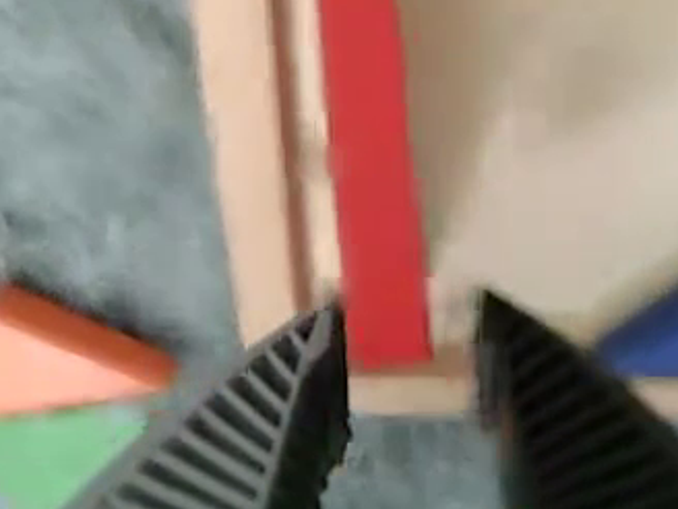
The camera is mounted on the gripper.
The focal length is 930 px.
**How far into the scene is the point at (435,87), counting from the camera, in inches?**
Around 5.3 in.

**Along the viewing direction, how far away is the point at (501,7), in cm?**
Around 12.6 cm.

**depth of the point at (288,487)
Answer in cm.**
Roughly 9.9 cm from the viewpoint.

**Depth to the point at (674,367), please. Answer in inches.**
Somewhere near 6.2 in.

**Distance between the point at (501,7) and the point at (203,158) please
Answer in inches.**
roughly 2.1 in

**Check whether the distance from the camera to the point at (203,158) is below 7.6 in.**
Yes.

